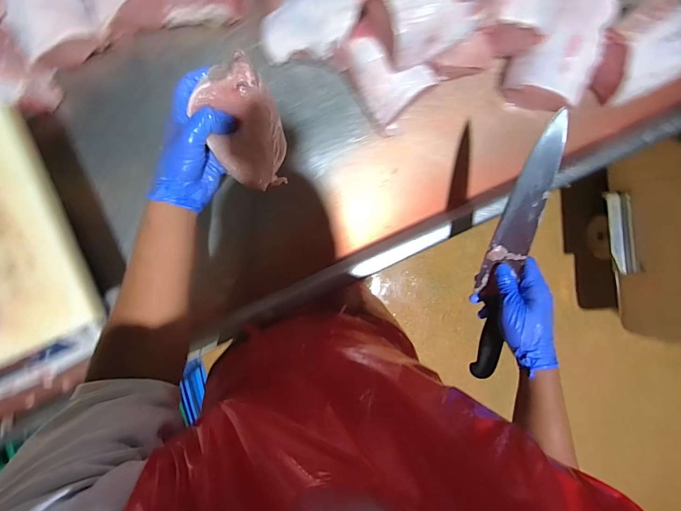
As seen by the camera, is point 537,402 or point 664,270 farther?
point 664,270

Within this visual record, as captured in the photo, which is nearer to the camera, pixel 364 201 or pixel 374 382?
pixel 374 382

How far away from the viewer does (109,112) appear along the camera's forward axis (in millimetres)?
630

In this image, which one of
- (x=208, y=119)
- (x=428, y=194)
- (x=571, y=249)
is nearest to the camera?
(x=208, y=119)

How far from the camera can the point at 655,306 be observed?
4.478 feet

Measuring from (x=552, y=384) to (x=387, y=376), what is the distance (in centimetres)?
26.9

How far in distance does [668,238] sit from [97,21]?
1.618 m

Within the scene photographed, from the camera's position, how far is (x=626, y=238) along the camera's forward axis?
1197 millimetres

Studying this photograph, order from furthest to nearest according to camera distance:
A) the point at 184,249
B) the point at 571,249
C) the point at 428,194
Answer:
the point at 571,249 → the point at 428,194 → the point at 184,249

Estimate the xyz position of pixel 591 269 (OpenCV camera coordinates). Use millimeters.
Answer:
(967, 54, 1442)

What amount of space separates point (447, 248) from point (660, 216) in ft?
2.156

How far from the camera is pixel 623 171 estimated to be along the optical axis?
4.051 ft

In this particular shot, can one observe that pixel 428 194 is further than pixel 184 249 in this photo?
Yes

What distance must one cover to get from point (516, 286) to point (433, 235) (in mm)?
175

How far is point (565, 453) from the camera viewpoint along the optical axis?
1.383 ft

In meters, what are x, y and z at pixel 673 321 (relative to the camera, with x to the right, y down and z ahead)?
(1.162, 0.229, 1.314)

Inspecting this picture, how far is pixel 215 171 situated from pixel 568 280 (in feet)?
5.189

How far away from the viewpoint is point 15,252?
17.52 inches

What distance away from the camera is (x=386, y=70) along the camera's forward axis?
56.6 centimetres

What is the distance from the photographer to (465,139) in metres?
0.626

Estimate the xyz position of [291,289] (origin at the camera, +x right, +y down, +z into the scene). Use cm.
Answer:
(-8.3, 5.7, 60.6)

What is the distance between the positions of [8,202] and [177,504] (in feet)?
1.556

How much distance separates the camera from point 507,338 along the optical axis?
461mm
